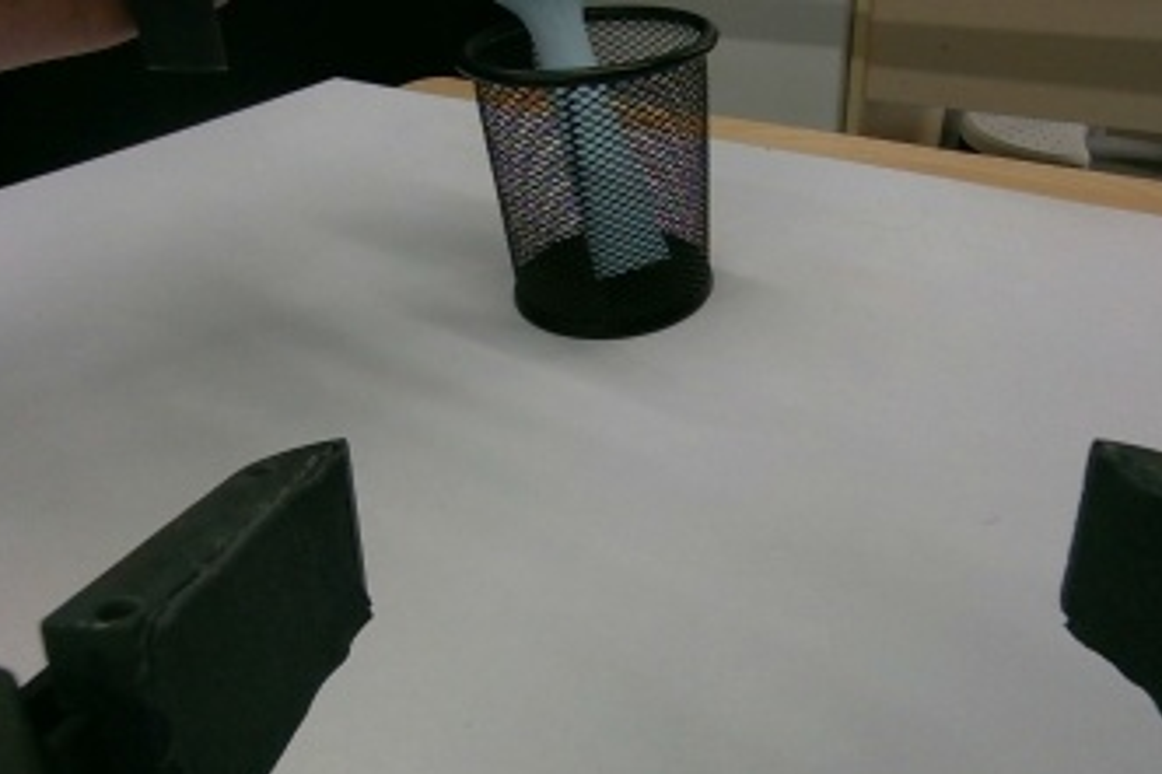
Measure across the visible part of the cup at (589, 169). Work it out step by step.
Actual size ≈ 7.7 cm
Edge pixels: (490, 168), (707, 171)
Apparent size = sqrt((707 - 490)^2 + (171 - 168)^2) = 217 px
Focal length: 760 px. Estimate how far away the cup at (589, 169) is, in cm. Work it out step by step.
Distance = focal length * actual size / apparent size = 760 * 7.7 / 217 = 27.0 cm
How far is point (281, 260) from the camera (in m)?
0.365
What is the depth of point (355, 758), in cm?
16.6
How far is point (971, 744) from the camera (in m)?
0.159
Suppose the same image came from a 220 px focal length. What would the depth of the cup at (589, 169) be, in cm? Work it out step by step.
Distance = focal length * actual size / apparent size = 220 * 7.7 / 217 = 7.8 cm
